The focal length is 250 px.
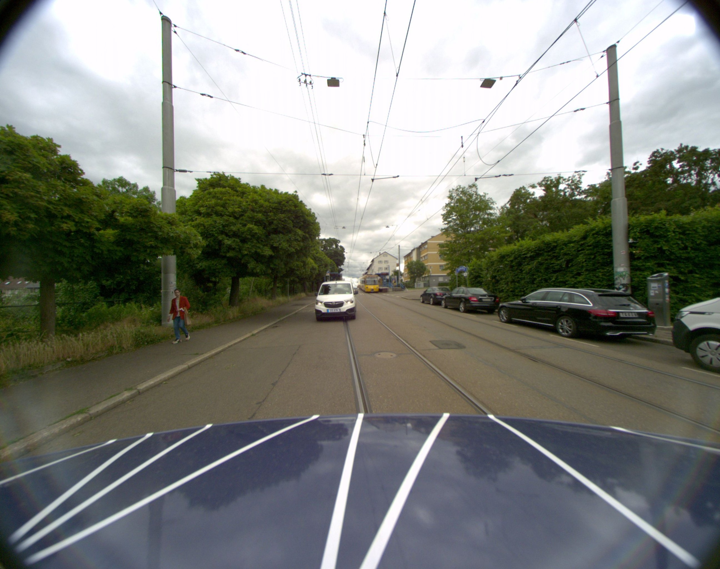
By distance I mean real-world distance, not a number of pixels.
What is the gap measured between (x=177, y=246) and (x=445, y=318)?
10.0m

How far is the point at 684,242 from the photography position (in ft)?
28.0

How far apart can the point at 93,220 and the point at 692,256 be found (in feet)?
55.6

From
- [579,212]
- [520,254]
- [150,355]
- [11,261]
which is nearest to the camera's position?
[11,261]

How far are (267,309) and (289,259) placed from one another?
596 cm

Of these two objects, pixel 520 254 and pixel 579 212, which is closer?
pixel 520 254

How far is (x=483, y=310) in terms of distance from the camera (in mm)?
14982

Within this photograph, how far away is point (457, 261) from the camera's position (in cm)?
2604

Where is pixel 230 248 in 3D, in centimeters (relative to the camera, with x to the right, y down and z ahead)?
(-517, -153, 996)

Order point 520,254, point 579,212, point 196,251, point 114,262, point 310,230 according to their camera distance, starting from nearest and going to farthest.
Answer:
point 114,262 → point 196,251 → point 310,230 → point 520,254 → point 579,212

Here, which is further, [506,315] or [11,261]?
[506,315]

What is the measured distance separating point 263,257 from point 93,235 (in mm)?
6435

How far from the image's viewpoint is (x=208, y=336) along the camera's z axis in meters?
8.86

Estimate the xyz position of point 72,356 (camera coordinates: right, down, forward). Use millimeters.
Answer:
(-6127, 1460, 5369)

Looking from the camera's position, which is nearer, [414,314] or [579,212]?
[414,314]

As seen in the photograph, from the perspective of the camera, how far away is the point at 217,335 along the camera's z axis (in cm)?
858

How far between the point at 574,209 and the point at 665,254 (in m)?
28.3

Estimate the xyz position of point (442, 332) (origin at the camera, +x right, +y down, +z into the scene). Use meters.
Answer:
(2.60, 1.46, 8.10)

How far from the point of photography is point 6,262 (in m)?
4.21

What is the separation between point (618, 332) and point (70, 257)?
40.3 feet

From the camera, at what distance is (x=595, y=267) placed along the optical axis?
10.4 m

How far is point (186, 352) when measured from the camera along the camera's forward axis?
22.3 feet

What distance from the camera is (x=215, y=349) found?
7.10m
